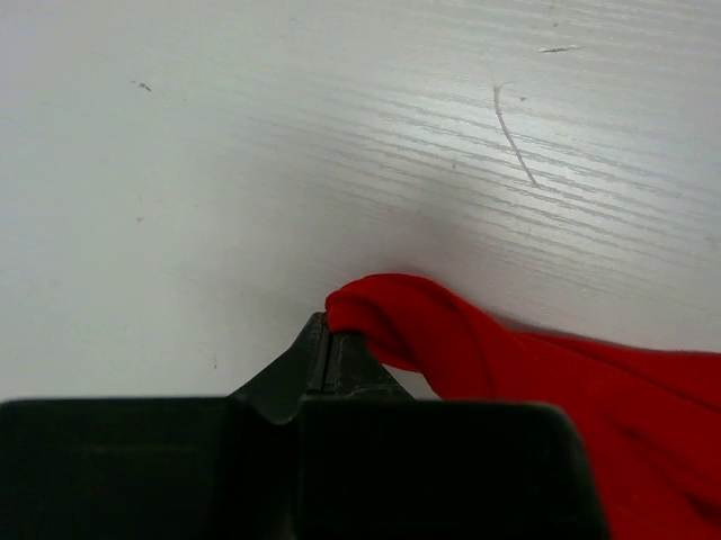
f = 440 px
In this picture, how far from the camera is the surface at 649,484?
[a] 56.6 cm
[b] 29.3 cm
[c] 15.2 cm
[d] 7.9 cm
[c]
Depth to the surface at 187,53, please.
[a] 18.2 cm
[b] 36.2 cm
[a]
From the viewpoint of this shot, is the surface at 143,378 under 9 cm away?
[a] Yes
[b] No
[b]
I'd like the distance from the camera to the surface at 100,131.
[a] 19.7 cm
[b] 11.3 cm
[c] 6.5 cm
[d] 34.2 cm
[a]
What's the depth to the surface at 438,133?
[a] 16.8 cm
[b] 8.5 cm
[a]
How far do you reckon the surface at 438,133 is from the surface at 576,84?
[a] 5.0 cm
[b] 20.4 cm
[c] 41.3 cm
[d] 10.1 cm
[a]
